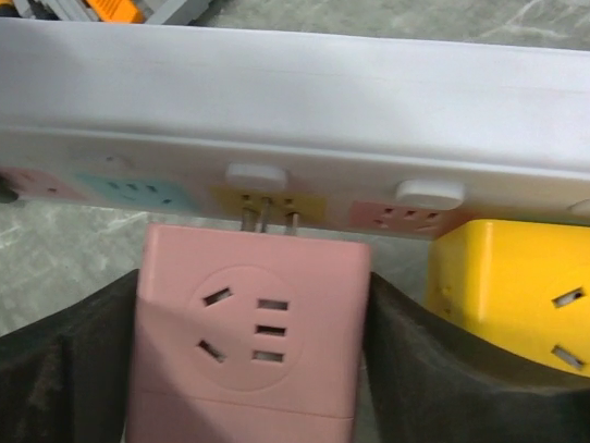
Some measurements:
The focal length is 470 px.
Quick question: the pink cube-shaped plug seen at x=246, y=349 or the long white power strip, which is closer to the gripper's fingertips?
The pink cube-shaped plug.
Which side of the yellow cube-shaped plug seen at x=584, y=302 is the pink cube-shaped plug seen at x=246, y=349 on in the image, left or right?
Left.
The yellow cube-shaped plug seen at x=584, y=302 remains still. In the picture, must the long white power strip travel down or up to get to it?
Down.
